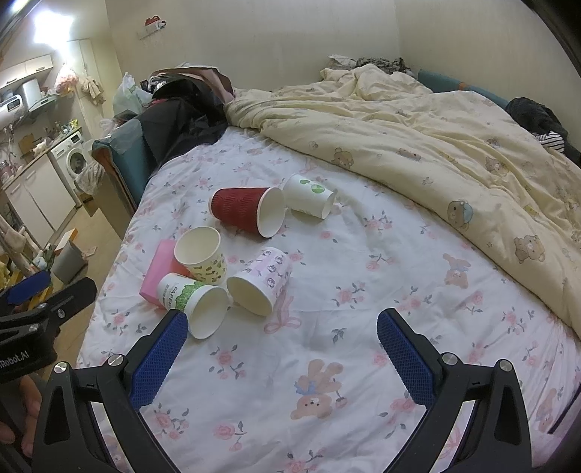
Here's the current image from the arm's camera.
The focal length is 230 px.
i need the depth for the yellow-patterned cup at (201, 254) 29.8 centimeters
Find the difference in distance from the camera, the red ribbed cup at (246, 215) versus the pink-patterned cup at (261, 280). 10.1 centimeters
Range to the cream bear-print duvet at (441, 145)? 46.6 centimeters
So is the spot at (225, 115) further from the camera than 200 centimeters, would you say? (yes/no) No
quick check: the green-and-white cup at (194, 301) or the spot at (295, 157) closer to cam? The green-and-white cup at (194, 301)
